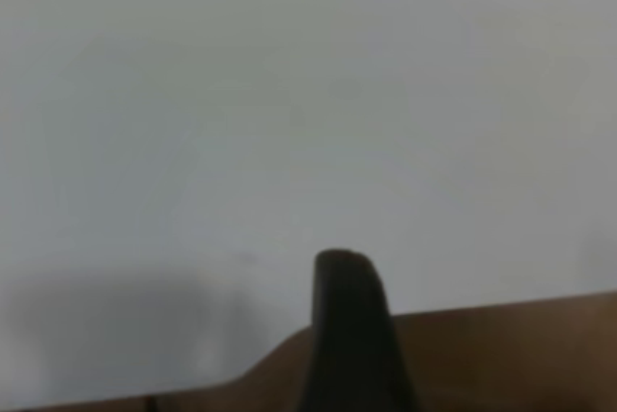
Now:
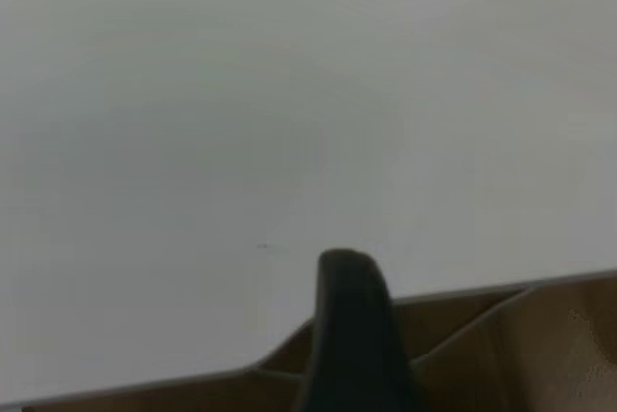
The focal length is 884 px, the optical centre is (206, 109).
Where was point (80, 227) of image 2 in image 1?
[57, 231]
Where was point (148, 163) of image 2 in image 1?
[130, 161]
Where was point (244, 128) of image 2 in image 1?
[234, 125]
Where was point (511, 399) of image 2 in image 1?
hidden
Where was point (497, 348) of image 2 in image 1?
hidden
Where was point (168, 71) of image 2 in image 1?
[154, 55]
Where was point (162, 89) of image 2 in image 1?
[147, 76]
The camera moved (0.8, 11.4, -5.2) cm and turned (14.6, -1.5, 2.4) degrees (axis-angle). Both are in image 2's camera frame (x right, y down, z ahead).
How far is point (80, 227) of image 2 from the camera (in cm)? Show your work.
Same point in image 1: (57, 231)
Lens distortion: small
Corrected for the turn = (57, 231) rotated by (-14.6, 1.5, -2.4) degrees = (81, 480)
Parallax in y = 480 − 227 = 253 px
Pixels from centre = 480 − 109 = 371 px
Depth = (focal length × move down − pixels from centre × move ahead) ÷ parallax = (884 × 11.4 − 371 × (-5.2)) ÷ 253 = (10077.6 − (-1929.2)) ÷ 253 = 12006.8 ÷ 253 = 47.5 cm
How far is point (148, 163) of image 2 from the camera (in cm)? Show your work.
Same point in image 1: (130, 161)
Lens distortion: small
Corrected for the turn = (130, 161) rotated by (-14.6, 1.5, -2.4) degrees = (157, 398)
Parallax in y = 398 − 163 = 235 px
Pixels from centre = 398 − 109 = 289 px
Depth = (focal length × move down − pixels from centre × move ahead) ÷ parallax = (884 × 11.4 − 289 × (-5.2)) ÷ 235 = (10077.6 − (-1502.8)) ÷ 235 = 11580.4 ÷ 235 = 49.3 cm
